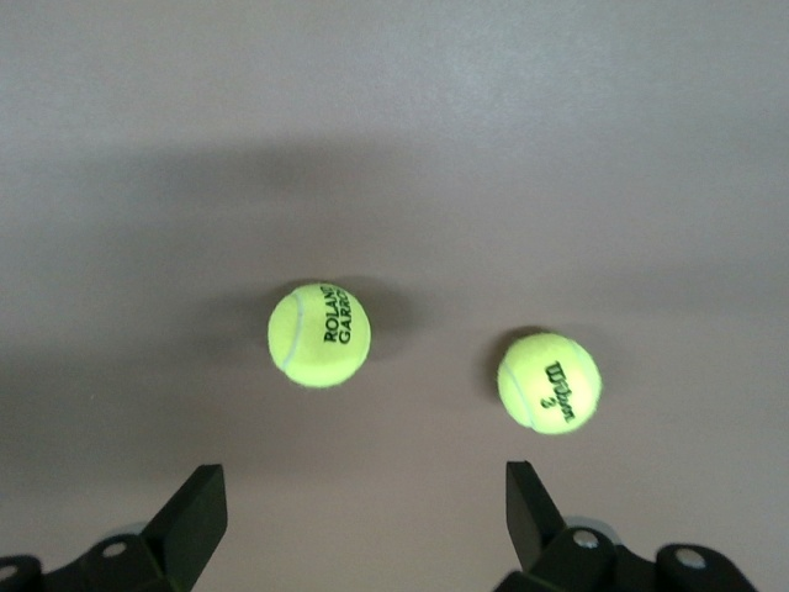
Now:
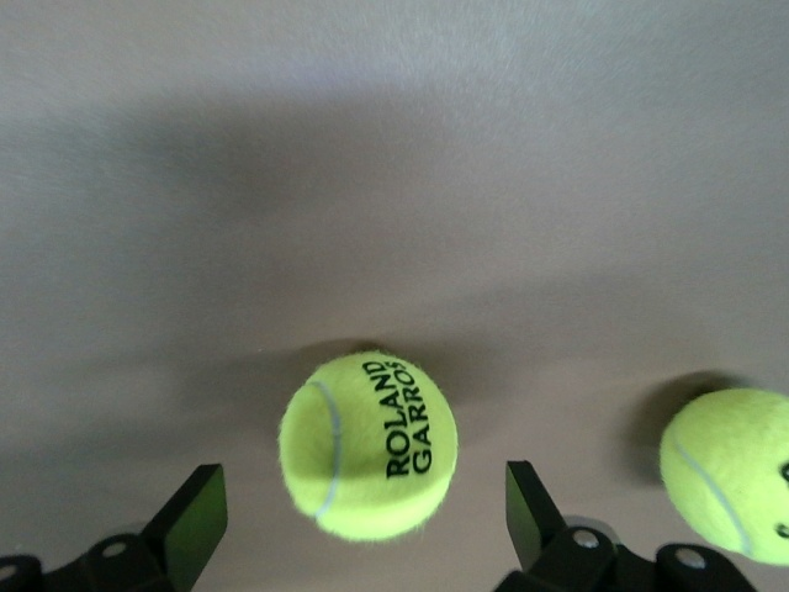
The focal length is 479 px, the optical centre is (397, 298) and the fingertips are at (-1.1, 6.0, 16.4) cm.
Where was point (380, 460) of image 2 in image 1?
[321, 331]
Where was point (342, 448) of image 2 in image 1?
[302, 323]
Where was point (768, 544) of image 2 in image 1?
[539, 413]
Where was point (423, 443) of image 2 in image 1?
[346, 327]
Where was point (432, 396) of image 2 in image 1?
[356, 307]
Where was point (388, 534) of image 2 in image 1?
[323, 380]
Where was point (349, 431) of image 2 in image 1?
[307, 315]
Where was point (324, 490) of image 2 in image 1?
[290, 345]
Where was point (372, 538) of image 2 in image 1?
[315, 385]
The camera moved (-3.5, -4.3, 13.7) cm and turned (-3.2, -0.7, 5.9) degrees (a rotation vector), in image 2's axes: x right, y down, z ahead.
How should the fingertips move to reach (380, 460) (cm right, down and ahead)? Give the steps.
Match in image 1: (321, 331)
Lens distortion: small
Without the rotation = (321, 331) rotated by (3.2, 0.7, -5.9) degrees = (330, 312)
Shift in y = 312 − 460 = -148 px
Pixels from centre = 312 − 298 = 14 px
Depth = (focal length × move down − pixels from centre × move ahead) / shift = (479 × (-4.3) − 14 × 13.7) / (-148) = (-2059.7 − 191.8) / (-148) = -2251.5 / (-148) = 15.2 cm
Right of the camera = (x − centre x) × depth / focal length = (380 − 397) × 15.2 / 479 = -0.5 cm
Down from the camera = (y − centre y) × depth / focal length = (460 − 298) × 15.2 / 479 = 5.1 cm
Offset = (right, down, depth) − fingertips = (-0.5, 5.1, 15.2) − (-1.1, 6.0, 16.4) = (0.6, -0.9, -1.2) cm
Between the fingers? yes
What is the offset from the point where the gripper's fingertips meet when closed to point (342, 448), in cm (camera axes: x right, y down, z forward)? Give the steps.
Match in image 1: (302, 323)
Lens distortion: small
Without the rotation = (302, 323) rotated by (3.2, 0.7, -5.9) degrees = (310, 306)
Shift in y = 306 − 448 = -142 px
Pixels from centre = 306 − 298 = 8 px
Depth = (focal length × move down − pixels from centre × move ahead) / shift = (479 × (-4.3) − 8 × 13.7) / (-142) = (-2059.7 − 109.6) / (-142) = -2169.3 / (-142) = 15.3 cm
Right of the camera = (x − centre x) × depth / focal length = (342 − 397) × 15.3 / 479 = -1.8 cm
Down from the camera = (y − centre y) × depth / focal length = (448 − 298) × 15.3 / 479 = 4.8 cm
Offset = (right, down, depth) − fingertips = (-1.8, 4.8, 15.3) − (-1.1, 6.0, 16.4) = (-0.7, -1.2, -1.1) cm
Between the fingers? maybe
